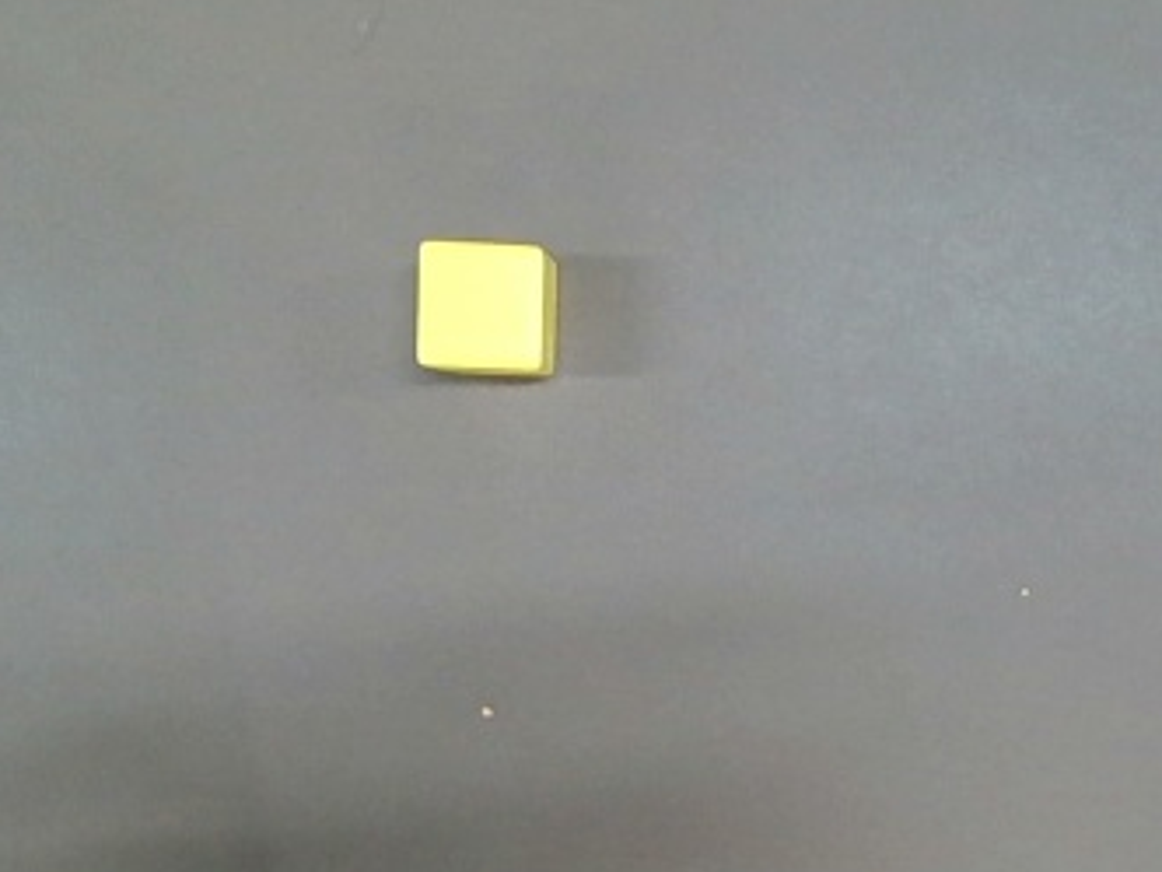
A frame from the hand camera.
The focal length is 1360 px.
<question>For a 80 mm opening, is the block narrow enough?</question>
<answer>Yes</answer>
<question>Estimate the distance from the camera to the block. (in millimeters) A rough figure will do.</question>
<answer>541</answer>
